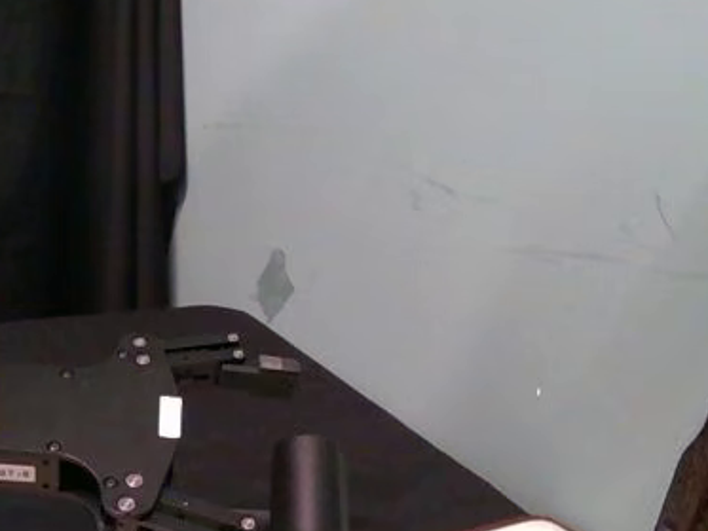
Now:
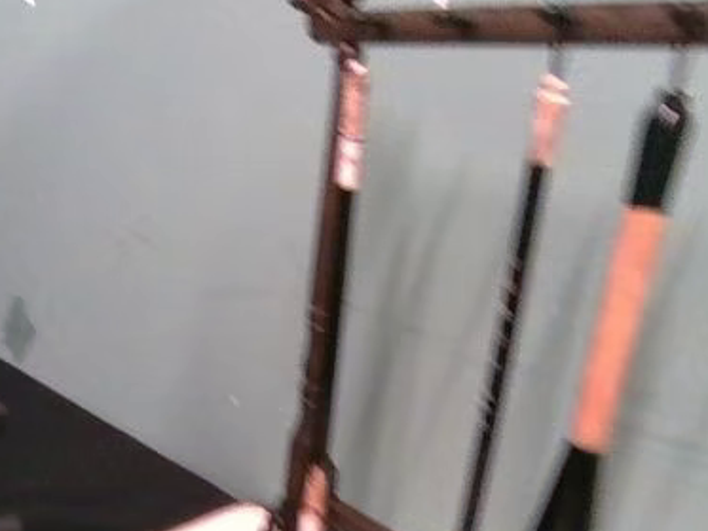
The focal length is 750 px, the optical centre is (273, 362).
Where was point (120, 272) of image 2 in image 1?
[402, 226]
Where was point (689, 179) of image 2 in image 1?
out of view
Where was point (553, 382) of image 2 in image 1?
out of view
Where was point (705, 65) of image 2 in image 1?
out of view
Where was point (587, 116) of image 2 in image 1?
out of view
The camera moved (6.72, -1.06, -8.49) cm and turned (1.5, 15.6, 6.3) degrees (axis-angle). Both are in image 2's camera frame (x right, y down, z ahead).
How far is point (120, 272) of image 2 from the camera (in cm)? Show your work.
Match in image 1: (402, 226)
Lens distortion: small
Without the rotation = (402, 226) rotated by (-1.5, -15.6, -6.3) degrees = (182, 245)
Parallax in x = 182 - 120 = 62 px
Pixels from centre = 182 - 273 = -91 px
Depth = (focal length × move right - pixels from centre × move ahead) / parallax = (750 × 6.72 - (-91) × (-8.49)) / 62 = (5040 - 772.59) / 62 = 4267.41 / 62 = 68.8 cm
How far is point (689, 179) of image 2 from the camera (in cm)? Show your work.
Match in image 1: out of view, so can't triangulate
Depth ≈ 33.8 cm
